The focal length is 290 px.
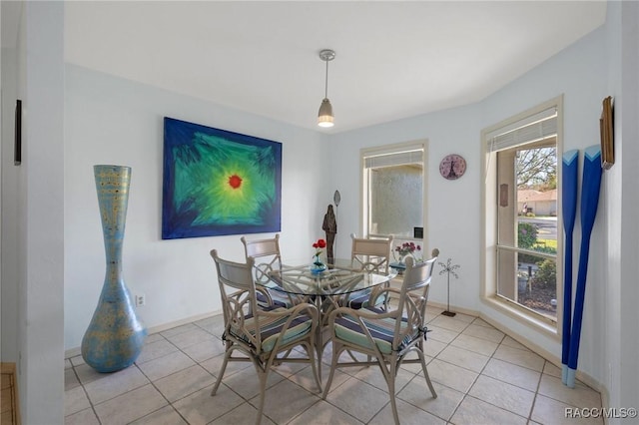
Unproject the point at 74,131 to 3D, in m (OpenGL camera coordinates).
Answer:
(-2.10, 0.70, -2.51)

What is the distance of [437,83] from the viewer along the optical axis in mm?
2920

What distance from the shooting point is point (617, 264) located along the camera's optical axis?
139 centimetres

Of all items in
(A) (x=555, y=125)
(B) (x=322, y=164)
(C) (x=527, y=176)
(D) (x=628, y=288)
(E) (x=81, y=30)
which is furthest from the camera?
(B) (x=322, y=164)

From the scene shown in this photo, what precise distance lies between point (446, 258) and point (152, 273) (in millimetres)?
3397

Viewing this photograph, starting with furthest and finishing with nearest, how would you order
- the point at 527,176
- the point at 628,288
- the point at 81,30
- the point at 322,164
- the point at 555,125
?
the point at 322,164, the point at 527,176, the point at 555,125, the point at 81,30, the point at 628,288

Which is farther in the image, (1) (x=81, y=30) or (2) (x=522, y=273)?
(2) (x=522, y=273)

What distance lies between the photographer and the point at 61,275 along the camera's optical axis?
139cm

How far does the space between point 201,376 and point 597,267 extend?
2977 mm

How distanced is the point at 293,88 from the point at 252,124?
3.30 feet

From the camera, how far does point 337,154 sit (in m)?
4.88

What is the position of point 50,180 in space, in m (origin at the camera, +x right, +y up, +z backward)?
(-1.24, 0.15, -1.34)

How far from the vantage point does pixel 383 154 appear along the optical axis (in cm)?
434

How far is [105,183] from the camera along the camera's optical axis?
2.22 metres

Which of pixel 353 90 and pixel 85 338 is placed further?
pixel 353 90

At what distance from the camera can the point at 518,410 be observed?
1868mm

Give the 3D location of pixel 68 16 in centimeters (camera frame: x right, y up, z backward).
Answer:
(-164, 128, -191)

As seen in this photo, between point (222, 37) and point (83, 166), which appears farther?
point (83, 166)

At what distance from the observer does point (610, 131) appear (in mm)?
1517

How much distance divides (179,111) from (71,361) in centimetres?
251

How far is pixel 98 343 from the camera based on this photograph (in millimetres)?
2199

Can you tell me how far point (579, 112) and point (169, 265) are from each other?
3.90 metres

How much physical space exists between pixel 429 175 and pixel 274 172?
2085 mm
